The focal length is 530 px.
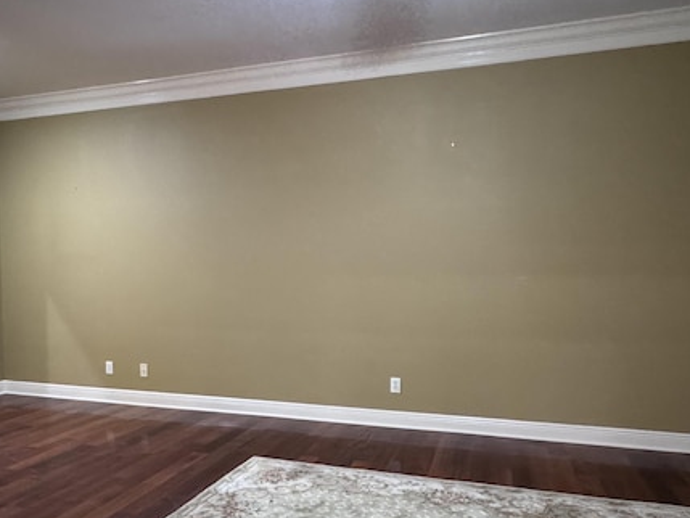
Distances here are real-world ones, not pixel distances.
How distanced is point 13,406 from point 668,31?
20.2 ft

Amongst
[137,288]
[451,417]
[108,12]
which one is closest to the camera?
[108,12]

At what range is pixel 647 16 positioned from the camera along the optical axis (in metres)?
3.88

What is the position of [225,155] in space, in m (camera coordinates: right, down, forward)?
(-1.07, -0.91, 4.74)

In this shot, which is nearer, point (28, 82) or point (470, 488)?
point (470, 488)

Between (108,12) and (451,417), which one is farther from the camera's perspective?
(451,417)

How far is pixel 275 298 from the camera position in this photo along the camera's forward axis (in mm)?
4576

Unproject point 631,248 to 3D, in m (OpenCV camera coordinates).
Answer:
(2.02, -0.06, 3.94)

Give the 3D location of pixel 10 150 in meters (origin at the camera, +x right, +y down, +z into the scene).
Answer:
(-3.44, -1.11, 5.33)

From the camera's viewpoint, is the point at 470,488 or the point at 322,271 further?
the point at 322,271

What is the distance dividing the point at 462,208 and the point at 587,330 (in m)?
1.28

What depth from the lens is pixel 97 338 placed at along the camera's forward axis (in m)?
5.01

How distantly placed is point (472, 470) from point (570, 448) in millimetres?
939

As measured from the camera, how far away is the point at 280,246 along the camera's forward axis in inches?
180

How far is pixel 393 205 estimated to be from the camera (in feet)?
14.3

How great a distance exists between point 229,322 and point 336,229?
128cm

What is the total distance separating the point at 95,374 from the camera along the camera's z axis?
501cm

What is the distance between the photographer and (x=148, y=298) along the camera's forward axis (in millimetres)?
4886

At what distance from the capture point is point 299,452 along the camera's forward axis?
364 centimetres

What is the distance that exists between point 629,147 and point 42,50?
14.4 feet

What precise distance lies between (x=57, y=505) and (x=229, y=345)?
212 centimetres

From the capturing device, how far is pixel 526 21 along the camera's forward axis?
3931mm

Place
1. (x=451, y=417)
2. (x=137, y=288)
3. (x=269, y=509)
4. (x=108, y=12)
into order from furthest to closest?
(x=137, y=288) > (x=451, y=417) > (x=108, y=12) > (x=269, y=509)
